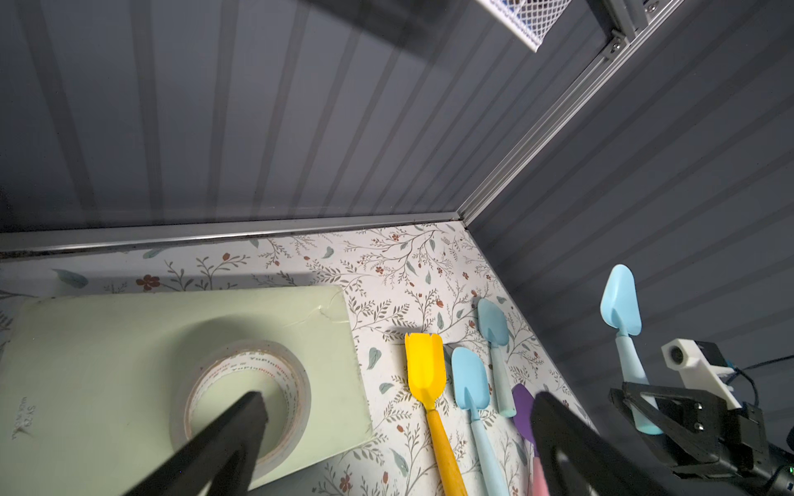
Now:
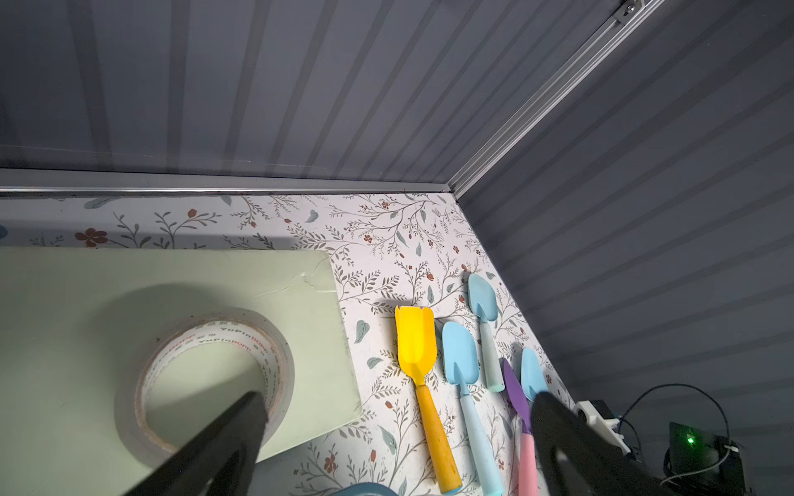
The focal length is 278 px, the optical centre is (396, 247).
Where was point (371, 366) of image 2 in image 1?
[383, 391]
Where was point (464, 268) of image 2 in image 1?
[474, 293]
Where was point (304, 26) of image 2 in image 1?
[318, 99]
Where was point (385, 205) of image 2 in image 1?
[395, 237]
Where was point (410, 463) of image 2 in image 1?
[421, 486]
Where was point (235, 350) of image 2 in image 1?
[262, 377]
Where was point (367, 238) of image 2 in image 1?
[379, 270]
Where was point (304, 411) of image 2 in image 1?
[321, 432]
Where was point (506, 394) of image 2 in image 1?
[518, 420]
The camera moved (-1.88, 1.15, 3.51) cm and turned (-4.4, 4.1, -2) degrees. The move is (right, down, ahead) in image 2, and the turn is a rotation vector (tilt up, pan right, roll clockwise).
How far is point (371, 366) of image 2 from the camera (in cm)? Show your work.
Match in image 1: (383, 391)
Lens distortion: small, but non-square pixels can throw off triangulation
Depth ~ 34.2 cm
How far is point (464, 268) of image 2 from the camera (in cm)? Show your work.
Match in image 1: (474, 293)
Lens distortion: small
Corrected for the turn = (474, 293) rotated by (4.4, -4.1, 2) degrees = (451, 273)
Disparity in x = 451 - 464 = -13 px
Pixels from centre = 451 - 396 = 55 px
Depth = (focal length * move right - pixels from centre * move ahead) / disparity = (278 * (-1.88) - 55 * 3.51) / (-13) = (-522.64 - 193.05) / (-13) = -715.69 / (-13) = 55.1 cm
